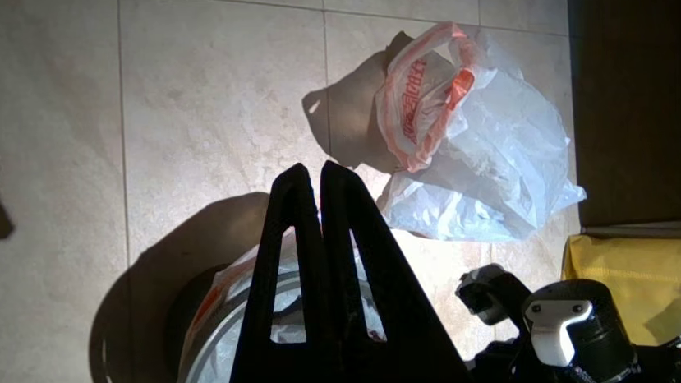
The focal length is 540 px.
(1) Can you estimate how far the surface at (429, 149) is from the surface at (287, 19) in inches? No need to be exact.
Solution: It comes to 13 inches.
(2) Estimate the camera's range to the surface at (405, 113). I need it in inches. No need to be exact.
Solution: Depth: 31 inches.
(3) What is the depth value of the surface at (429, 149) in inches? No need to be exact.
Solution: Roughly 25 inches from the viewpoint.
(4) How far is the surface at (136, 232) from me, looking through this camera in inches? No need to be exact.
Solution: About 27 inches from the camera.
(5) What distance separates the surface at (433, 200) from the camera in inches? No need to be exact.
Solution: I'd say 33 inches.
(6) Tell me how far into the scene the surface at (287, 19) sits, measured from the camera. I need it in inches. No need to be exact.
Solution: Around 32 inches.
